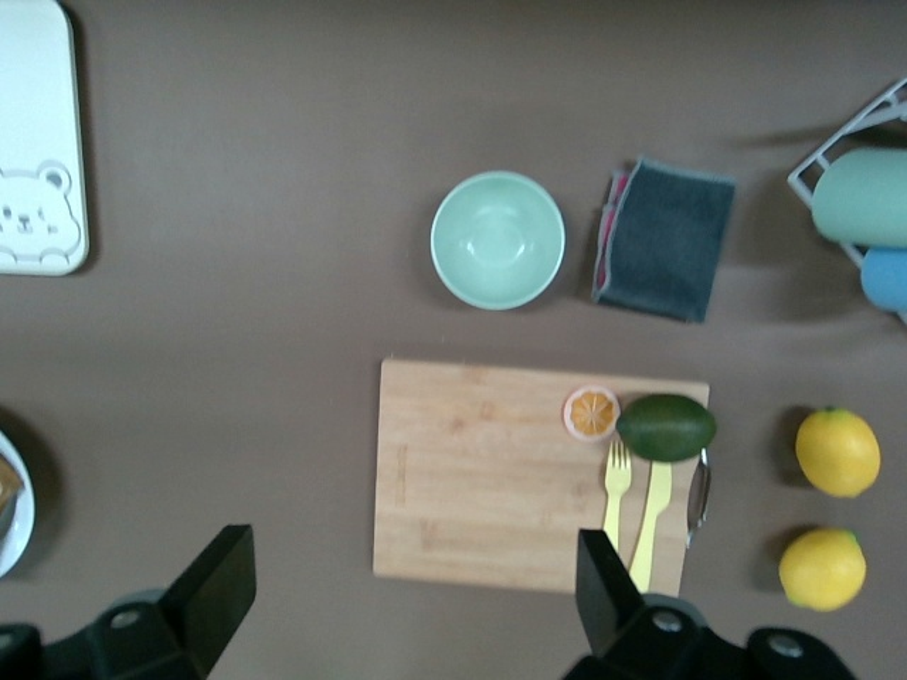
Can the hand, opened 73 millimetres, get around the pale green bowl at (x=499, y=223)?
no
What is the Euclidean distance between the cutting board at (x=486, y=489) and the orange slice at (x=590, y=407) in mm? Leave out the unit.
136
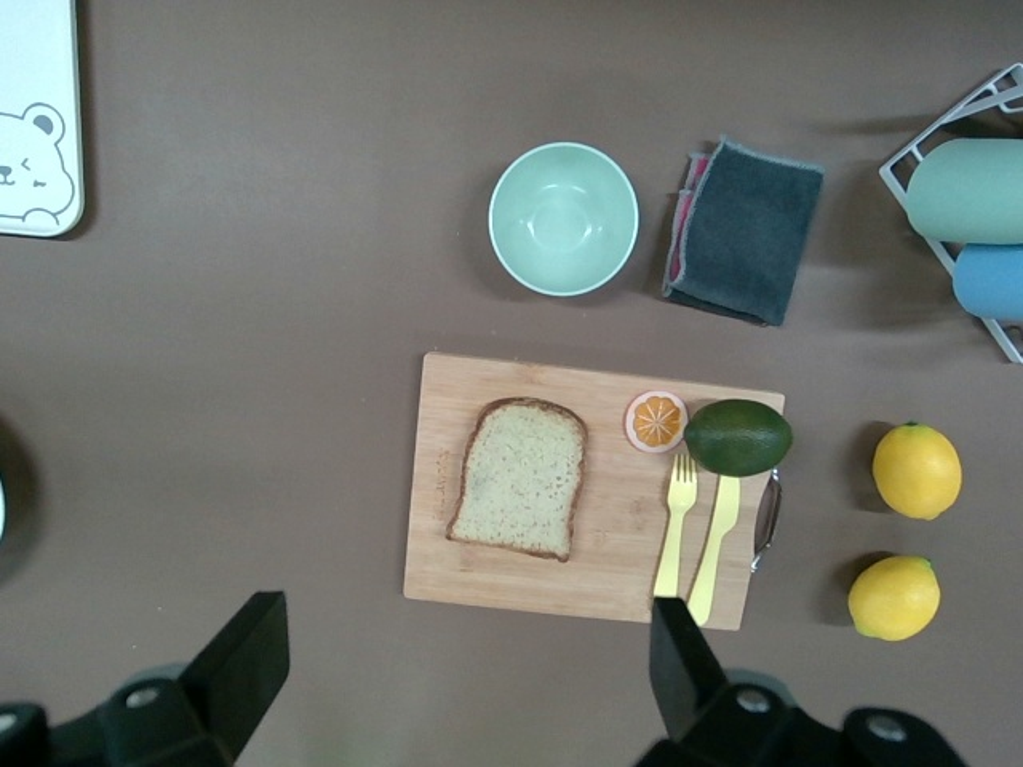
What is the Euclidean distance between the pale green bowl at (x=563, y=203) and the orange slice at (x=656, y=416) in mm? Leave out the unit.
204
